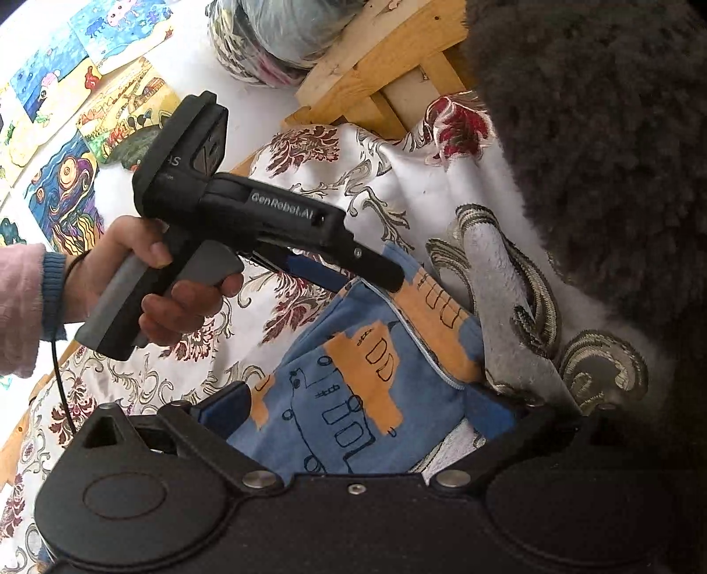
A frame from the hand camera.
**Question:** Give the depth of the surface at (x=277, y=127) relative to the camera. [cm] Just the number.
**Answer:** 73.3

**Question:** Give the depth of the surface at (x=134, y=75) relative to the camera. [cm] Just the number.
**Answer:** 55.3

**Question:** Give the depth of the surface at (x=412, y=223) relative to the camera. [cm] Just the number.
**Answer:** 21.7

**Question:** Give the depth of the surface at (x=301, y=176) relative to the camera. [cm] Just the number.
**Answer:** 46.7

**Question:** Give the depth of the surface at (x=365, y=191) relative to the camera. [cm] Just the number.
**Answer:** 25.9

